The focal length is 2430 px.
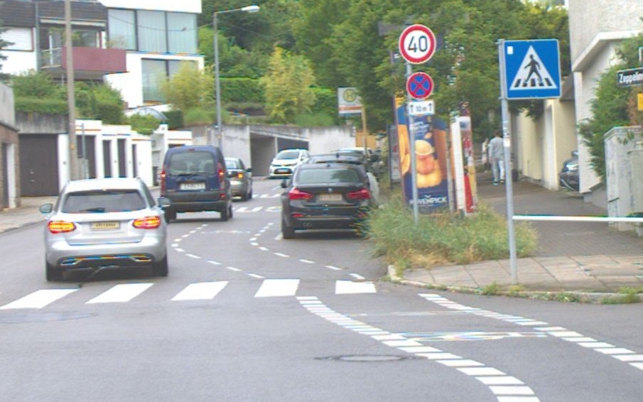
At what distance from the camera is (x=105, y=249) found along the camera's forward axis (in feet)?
112

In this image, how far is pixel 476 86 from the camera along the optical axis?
1555 inches

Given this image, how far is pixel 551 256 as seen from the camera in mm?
35307

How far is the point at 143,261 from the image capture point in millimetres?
34306

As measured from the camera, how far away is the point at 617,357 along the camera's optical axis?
1831cm

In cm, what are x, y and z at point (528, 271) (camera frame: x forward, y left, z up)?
(3268, -277, -94)

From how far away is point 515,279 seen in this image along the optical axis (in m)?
30.8

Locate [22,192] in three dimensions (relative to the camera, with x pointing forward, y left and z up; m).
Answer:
(73.70, 9.08, 0.26)

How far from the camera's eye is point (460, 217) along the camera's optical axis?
1593 inches

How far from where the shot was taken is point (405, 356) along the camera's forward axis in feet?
60.9

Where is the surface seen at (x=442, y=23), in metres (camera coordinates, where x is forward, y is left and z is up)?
(39.96, -1.99, 2.90)

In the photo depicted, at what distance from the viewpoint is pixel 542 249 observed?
35562 millimetres
